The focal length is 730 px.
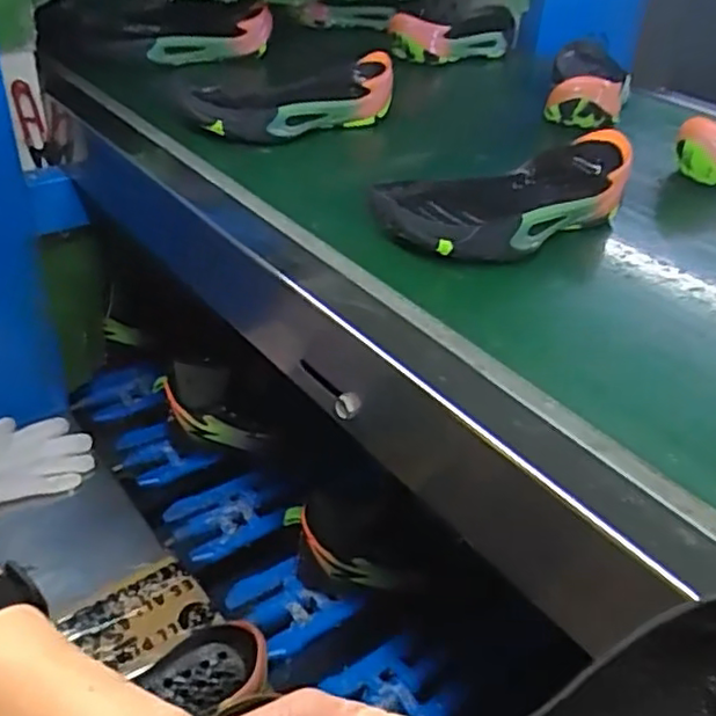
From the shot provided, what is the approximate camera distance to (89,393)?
0.99 meters

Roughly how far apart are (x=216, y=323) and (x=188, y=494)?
245mm

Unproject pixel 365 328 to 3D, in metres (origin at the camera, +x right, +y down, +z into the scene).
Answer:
(0.005, -0.018, 0.440)

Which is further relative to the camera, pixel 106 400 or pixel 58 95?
pixel 106 400

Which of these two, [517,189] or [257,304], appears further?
[517,189]

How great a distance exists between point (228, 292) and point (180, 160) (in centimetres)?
16.7

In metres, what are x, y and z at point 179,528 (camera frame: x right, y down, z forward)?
(-0.203, 0.194, 0.824)

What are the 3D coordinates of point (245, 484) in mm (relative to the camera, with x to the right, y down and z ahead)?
(-137, 154, 880)

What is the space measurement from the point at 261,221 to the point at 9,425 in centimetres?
49.1

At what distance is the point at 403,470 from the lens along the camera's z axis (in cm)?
43.1

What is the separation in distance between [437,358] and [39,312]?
60.5cm

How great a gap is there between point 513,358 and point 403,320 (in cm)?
7.2

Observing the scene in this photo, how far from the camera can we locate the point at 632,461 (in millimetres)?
371

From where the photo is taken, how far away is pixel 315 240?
53.6 cm

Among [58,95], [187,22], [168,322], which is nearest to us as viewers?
[58,95]

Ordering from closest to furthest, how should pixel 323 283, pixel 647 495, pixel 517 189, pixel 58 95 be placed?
pixel 647 495
pixel 323 283
pixel 517 189
pixel 58 95

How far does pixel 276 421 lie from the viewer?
0.88 m

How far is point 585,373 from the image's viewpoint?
43.5 centimetres

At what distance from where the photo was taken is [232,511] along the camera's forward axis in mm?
847

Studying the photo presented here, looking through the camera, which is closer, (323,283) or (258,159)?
(323,283)

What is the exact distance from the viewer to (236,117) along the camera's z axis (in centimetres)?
67.0

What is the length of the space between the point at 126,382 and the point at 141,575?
351 millimetres

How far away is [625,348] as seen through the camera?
17.73 inches
